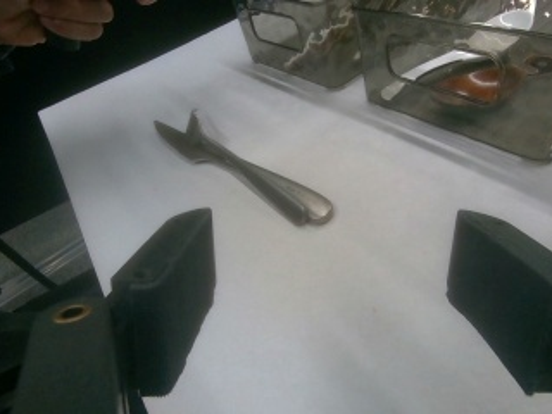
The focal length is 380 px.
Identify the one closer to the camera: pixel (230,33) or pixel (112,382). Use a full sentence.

Out of pixel (230,33) and pixel (112,382), closest to the camera is pixel (112,382).

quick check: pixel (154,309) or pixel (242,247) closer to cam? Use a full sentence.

Comparing pixel (154,309) and pixel (242,247), the smaller distance from the camera belongs to pixel (154,309).

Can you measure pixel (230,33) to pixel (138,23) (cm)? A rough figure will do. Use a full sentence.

Measured point to point, pixel (230,33) and pixel (138,23) are 77 cm apart.

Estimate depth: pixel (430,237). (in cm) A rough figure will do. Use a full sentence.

Measured from the camera, pixel (430,237) is 20 cm away.

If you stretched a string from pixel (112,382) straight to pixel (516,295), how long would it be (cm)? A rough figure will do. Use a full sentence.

Measured in 3D, the distance from pixel (112,382) to pixel (516,295) is 7 cm.

